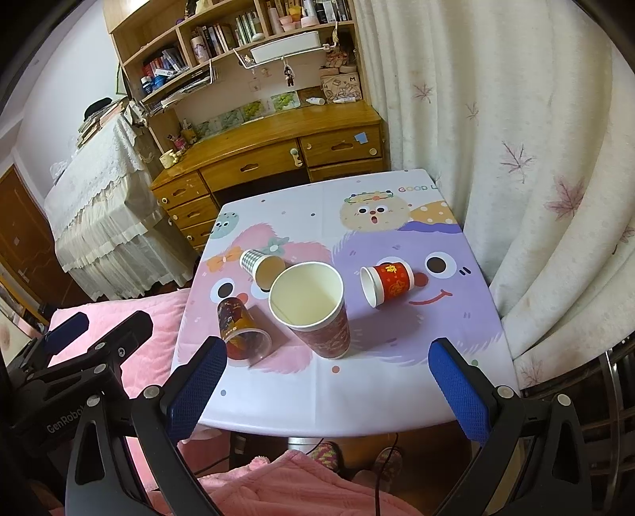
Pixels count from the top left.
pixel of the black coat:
no black coat visible
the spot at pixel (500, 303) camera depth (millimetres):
375
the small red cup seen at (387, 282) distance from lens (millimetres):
405
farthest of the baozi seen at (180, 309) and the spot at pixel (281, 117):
not in this picture
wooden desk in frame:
Y
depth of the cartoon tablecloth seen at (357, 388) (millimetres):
366
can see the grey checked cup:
Y
